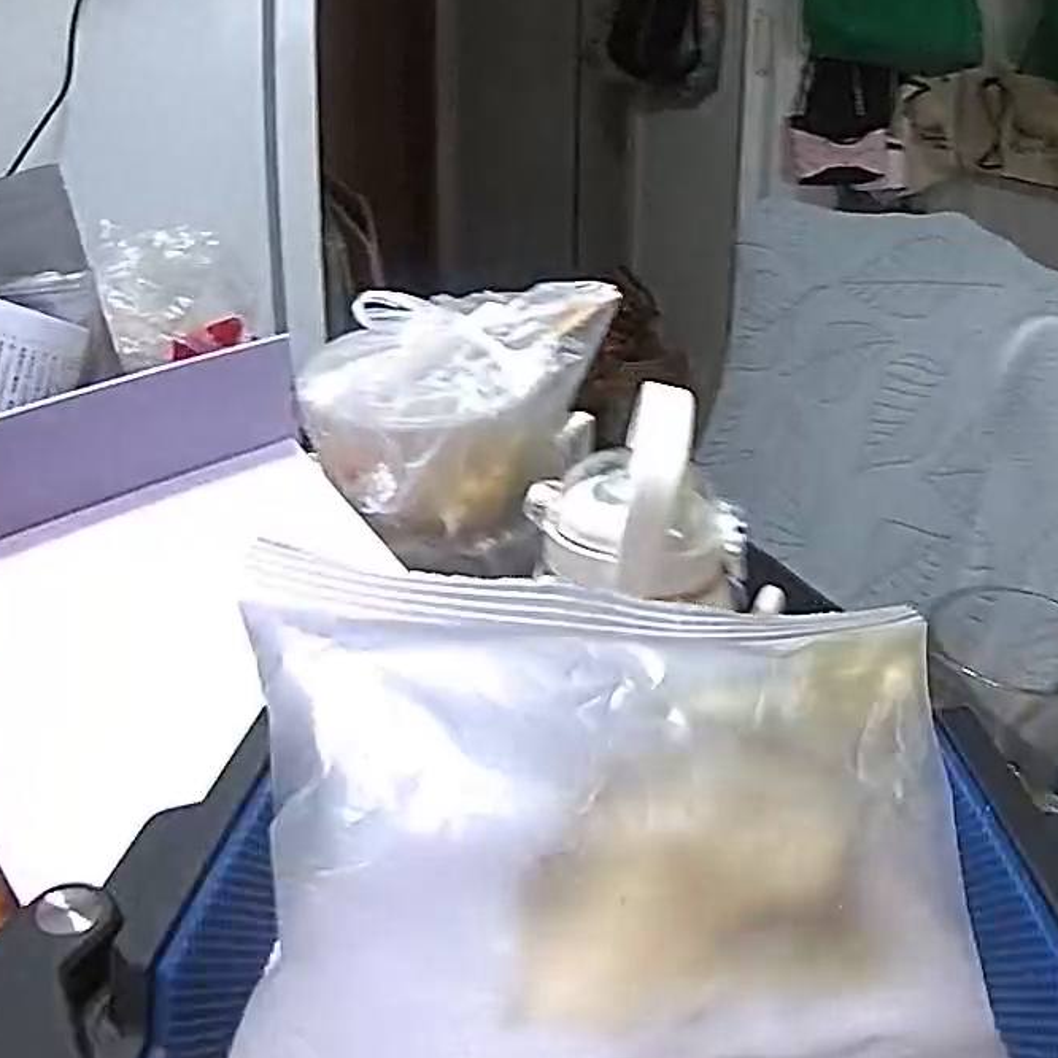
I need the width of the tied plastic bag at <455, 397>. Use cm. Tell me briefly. It measures about 14.0 cm.
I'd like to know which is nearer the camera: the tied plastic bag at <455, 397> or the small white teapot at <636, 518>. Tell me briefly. The small white teapot sits closer.
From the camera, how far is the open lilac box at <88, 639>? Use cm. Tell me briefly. Estimated at 34.8 cm.
